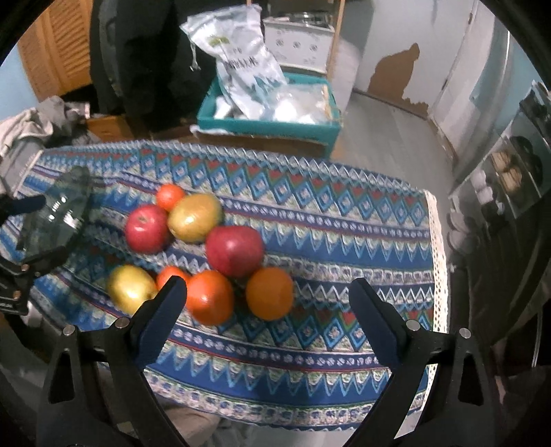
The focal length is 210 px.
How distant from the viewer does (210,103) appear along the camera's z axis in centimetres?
50.4

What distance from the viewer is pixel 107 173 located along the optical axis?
351 millimetres

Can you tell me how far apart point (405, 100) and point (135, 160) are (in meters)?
1.75

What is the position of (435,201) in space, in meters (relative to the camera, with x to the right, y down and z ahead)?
(0.335, -0.041, 0.321)

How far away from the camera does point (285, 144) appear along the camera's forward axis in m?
0.50

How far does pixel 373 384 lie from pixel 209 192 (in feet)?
1.26

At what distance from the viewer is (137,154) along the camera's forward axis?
336 millimetres

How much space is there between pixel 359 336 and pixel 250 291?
165 millimetres

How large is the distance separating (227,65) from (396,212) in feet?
1.62

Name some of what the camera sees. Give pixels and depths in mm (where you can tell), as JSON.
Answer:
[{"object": "red-orange fruit", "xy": [210, 297], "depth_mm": 208}, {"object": "plate", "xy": [57, 210]}]

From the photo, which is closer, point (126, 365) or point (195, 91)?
point (126, 365)

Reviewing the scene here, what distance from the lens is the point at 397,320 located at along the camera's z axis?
69mm

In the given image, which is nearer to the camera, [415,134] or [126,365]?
[126,365]

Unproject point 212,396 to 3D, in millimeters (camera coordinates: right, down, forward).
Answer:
(-63, 202, 178)

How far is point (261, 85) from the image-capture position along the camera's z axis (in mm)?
468

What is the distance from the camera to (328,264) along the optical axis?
29.3 centimetres

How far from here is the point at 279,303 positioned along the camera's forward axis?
217 mm

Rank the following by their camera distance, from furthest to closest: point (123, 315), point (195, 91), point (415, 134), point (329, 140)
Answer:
point (415, 134) → point (195, 91) → point (329, 140) → point (123, 315)
